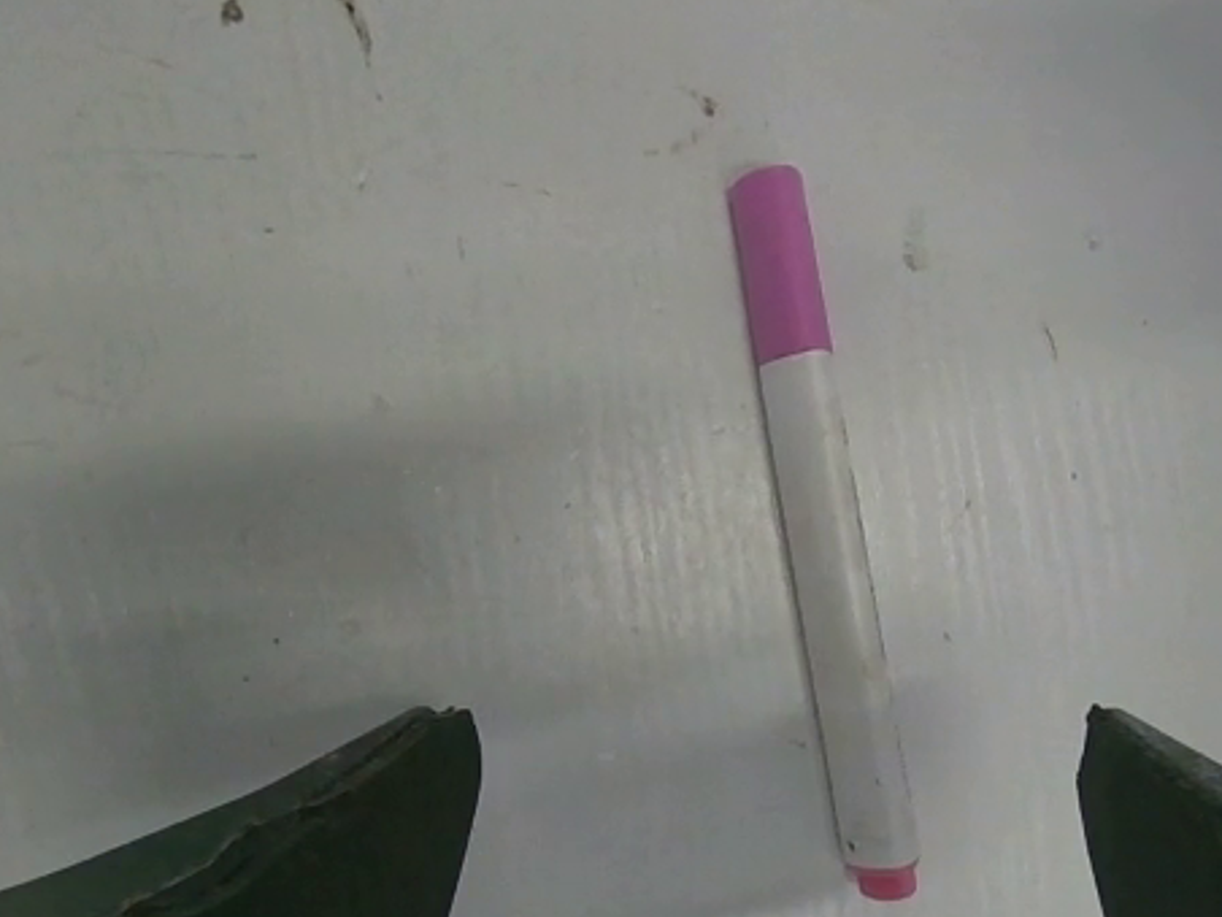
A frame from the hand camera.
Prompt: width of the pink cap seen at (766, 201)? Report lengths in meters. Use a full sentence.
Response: The true width of the pink cap seen at (766, 201) is 0.012 meters.

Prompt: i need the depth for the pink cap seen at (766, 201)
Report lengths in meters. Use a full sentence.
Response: Looking through the camera, the pink cap seen at (766, 201) is about 0.173 meters away.

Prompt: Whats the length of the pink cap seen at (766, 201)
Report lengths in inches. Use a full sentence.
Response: The object referred to as the pink cap seen at (766, 201) is roughly 1.2 inches long.

